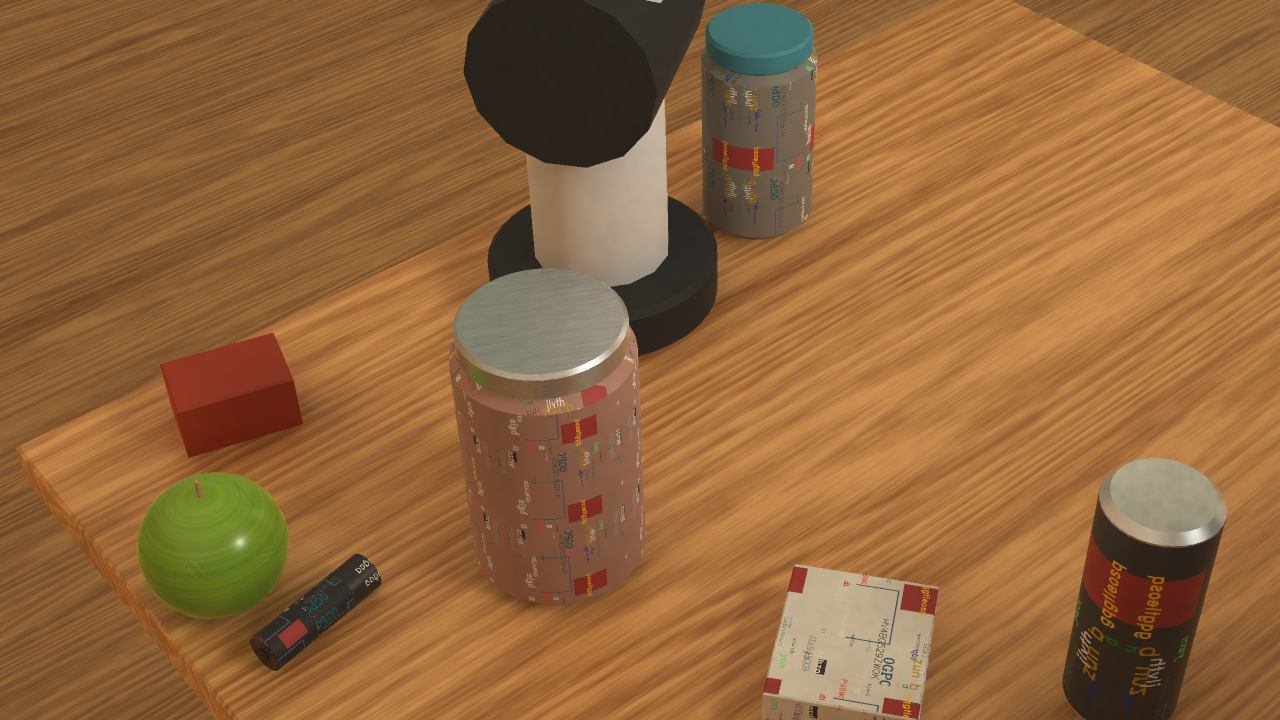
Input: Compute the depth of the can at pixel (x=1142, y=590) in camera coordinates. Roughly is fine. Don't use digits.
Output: Twenty-nine inches
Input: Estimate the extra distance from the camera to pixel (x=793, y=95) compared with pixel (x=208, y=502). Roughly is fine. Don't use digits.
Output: Eight inches
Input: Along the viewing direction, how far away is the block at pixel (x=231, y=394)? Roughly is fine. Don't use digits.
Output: Thirty-eight inches
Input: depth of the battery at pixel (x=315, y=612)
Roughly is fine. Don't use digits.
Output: Thirty-four inches
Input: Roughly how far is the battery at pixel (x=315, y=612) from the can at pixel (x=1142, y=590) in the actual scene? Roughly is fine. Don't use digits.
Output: Fifteen inches
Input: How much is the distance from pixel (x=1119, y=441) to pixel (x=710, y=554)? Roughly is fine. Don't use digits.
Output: Ten inches
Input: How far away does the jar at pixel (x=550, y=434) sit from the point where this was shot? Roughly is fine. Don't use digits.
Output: Thirty-one inches
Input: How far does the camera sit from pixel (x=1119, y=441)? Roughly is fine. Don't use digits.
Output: Thirty-eight inches
